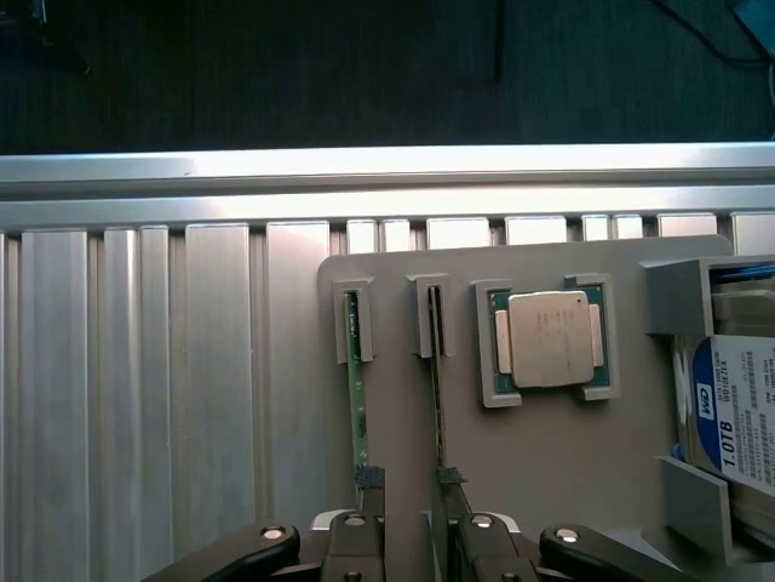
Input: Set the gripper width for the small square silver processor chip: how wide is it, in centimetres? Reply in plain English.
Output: 3.7 centimetres
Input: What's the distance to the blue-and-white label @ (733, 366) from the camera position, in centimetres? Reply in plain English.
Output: Close to 18.9 centimetres.
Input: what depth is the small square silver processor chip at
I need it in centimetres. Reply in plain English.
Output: Estimated at 21.7 centimetres.
